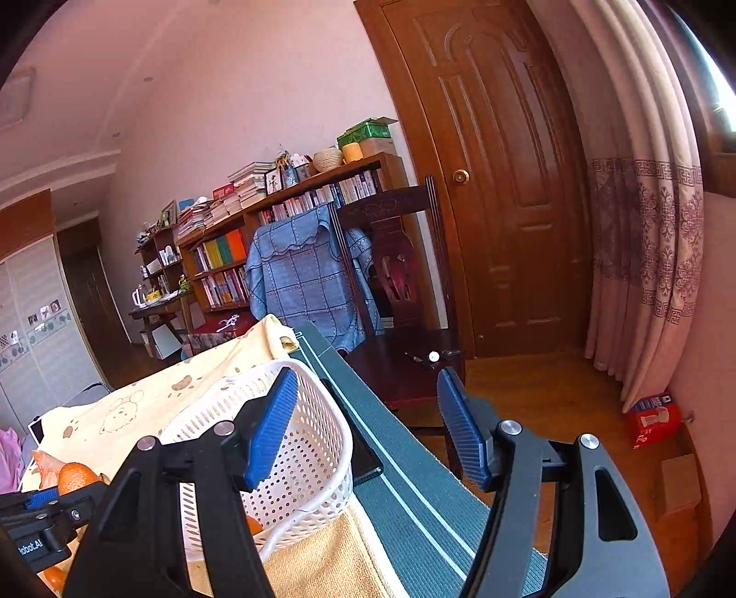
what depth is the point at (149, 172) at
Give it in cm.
202.1 centimetres from the camera.
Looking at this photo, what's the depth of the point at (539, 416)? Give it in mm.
Approximately 932 millimetres.
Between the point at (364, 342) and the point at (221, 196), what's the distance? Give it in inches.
They're about 46.2 inches apart.
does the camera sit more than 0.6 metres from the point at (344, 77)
Yes
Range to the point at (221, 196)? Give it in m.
Estimated at 1.412 metres.
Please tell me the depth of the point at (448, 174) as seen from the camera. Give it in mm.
1153 millimetres or so.
